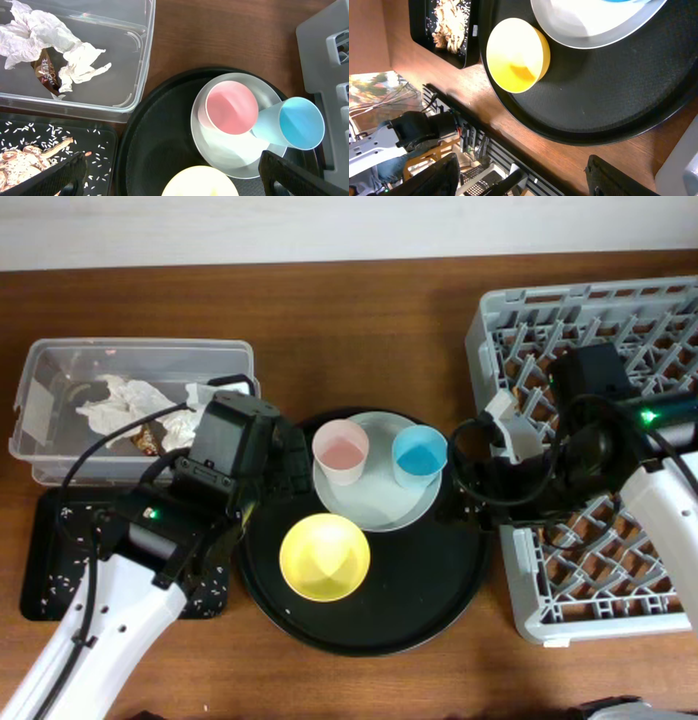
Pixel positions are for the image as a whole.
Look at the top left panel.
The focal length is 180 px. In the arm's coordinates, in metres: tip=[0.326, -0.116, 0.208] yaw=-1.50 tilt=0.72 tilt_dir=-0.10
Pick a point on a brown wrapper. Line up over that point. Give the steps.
Brown wrapper: at (47, 73)
Where the gripper would land: (155, 149)
Gap right in the image ~ -0.172 m
Gap up in the image ~ 0.111 m
Image right, in the arm's axes = (cos(yaw), sin(yaw)) = (cos(-1.50), sin(-1.50)) = (0.071, -0.997)
Image up, in the arm's axes = (-sin(yaw), cos(yaw)) = (0.997, 0.071)
Move = gap right * image right + gap up * image up = -0.172 * (0.071, -0.997) + 0.111 * (0.997, 0.071) = (0.098, 0.179) m
Goal = tip + move = (0.326, -0.116) + (0.098, 0.179) = (0.424, 0.063) m
Distance to move = sqrt(0.098**2 + 0.179**2) = 0.204 m
Lined up already (within 0.02 m)? 0.204 >= 0.02, so no
